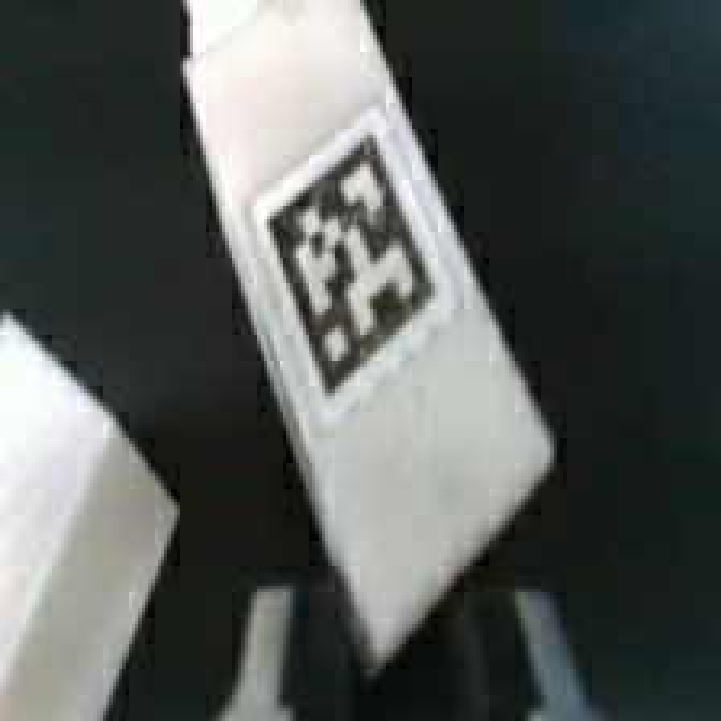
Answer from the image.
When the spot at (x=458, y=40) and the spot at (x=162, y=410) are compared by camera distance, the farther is the spot at (x=458, y=40).
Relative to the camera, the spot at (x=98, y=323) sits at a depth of 0.104 metres.
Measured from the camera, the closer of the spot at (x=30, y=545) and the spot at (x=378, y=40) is the spot at (x=30, y=545).
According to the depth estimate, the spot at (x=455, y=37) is 0.123 metres from the camera.
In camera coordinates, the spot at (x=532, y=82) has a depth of 0.120 metres.
